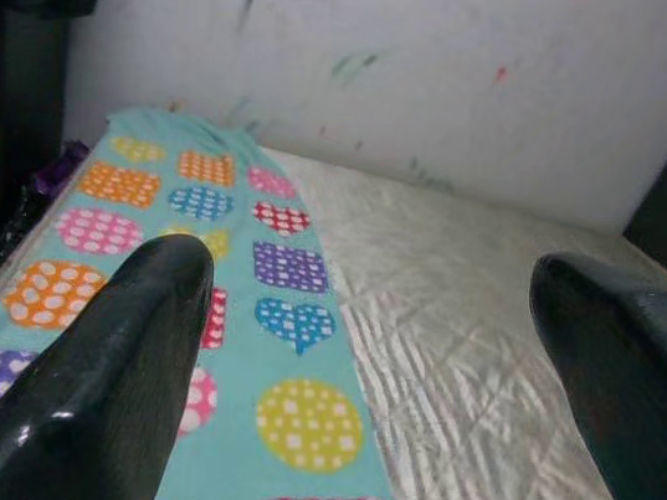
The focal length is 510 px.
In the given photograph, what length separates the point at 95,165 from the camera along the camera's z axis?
0.933m

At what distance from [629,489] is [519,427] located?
0.699m

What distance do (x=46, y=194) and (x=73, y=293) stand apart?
18.99 inches

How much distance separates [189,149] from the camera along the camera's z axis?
112.3cm

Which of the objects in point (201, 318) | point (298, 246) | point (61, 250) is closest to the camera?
point (201, 318)

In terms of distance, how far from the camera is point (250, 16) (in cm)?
122.1

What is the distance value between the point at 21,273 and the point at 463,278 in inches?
30.78

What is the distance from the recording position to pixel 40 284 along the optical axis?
642 millimetres

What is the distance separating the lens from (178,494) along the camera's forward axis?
474 mm

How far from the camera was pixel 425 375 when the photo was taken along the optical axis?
0.739 m

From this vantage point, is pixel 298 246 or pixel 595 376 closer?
pixel 595 376

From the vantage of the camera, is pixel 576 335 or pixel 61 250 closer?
pixel 576 335

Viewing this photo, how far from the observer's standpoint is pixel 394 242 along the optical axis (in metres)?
1.093

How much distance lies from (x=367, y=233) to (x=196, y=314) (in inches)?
39.35

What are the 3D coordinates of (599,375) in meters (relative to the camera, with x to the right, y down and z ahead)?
(0.042, 0.020, 0.079)

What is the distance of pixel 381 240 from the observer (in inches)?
42.79

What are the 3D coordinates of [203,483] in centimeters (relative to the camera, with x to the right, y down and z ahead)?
(-12.4, 22.3, 49.1)

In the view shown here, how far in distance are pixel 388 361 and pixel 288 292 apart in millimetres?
191

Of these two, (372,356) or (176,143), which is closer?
(372,356)

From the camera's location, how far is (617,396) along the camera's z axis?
74 mm

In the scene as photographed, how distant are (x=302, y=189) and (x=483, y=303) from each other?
482 mm

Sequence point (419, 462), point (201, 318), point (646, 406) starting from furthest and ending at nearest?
point (419, 462)
point (201, 318)
point (646, 406)

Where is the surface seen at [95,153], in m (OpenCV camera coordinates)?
(-0.456, -0.186, 0.969)
